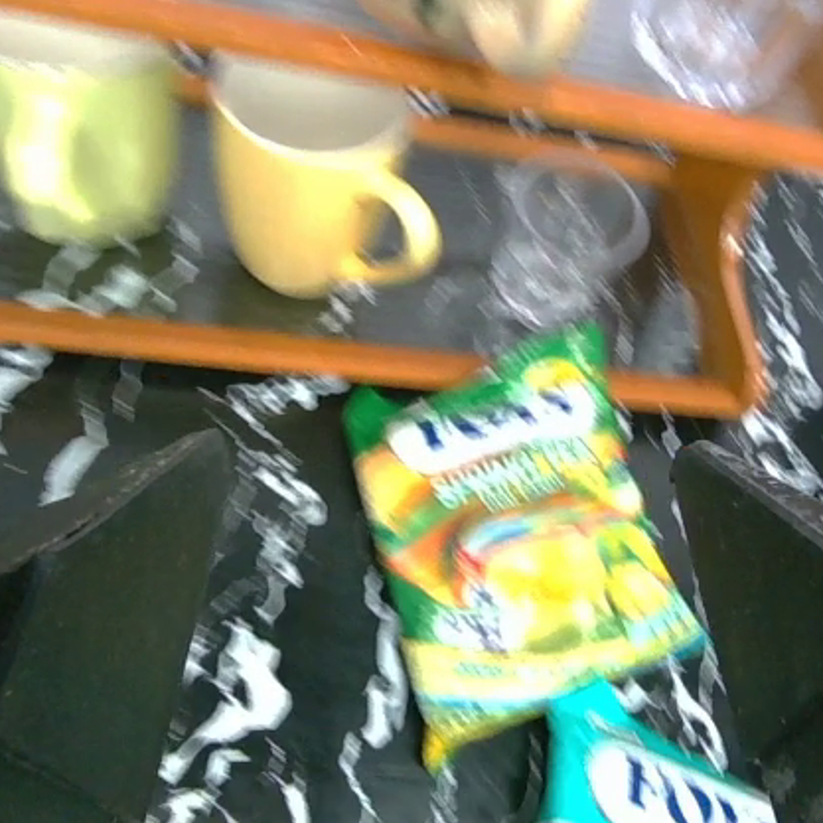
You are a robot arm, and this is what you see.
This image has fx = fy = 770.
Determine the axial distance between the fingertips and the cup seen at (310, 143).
0.179m
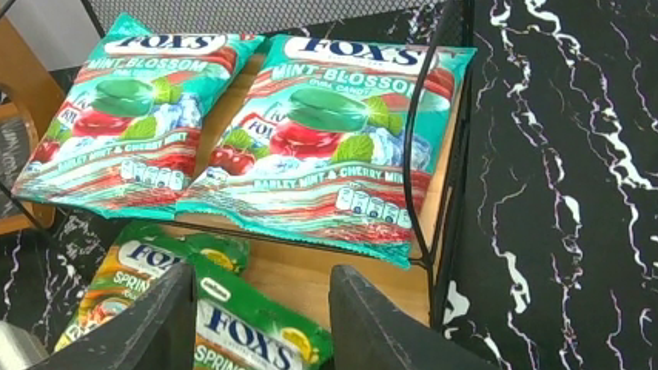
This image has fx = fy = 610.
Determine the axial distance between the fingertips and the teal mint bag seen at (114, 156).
0.175m
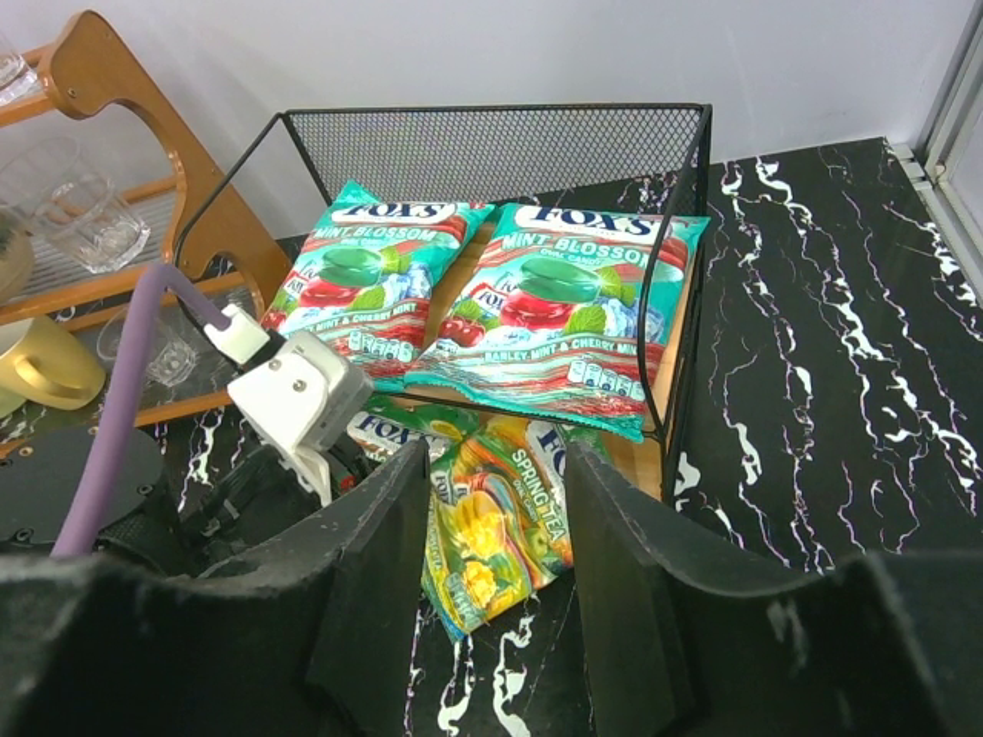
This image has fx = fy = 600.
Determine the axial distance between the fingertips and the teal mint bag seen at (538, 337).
0.143m
